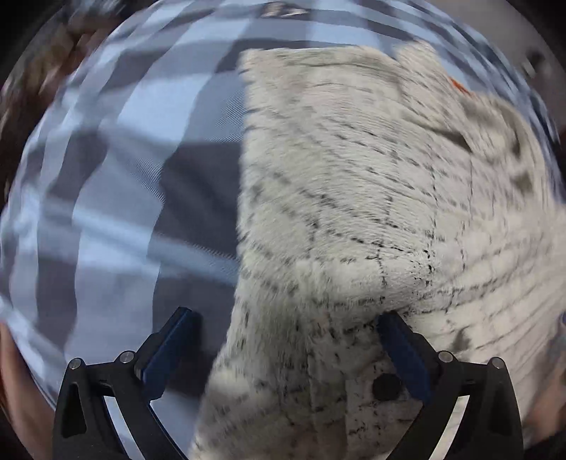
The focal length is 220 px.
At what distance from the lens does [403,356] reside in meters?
0.079

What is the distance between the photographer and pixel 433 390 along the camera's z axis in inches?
1.89

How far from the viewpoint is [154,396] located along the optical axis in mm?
57

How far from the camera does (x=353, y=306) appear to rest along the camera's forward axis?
10.6cm

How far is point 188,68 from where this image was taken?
5.47 inches

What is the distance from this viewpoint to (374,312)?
0.107 metres

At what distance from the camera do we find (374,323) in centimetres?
10.7

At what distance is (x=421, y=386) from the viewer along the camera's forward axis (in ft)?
0.187
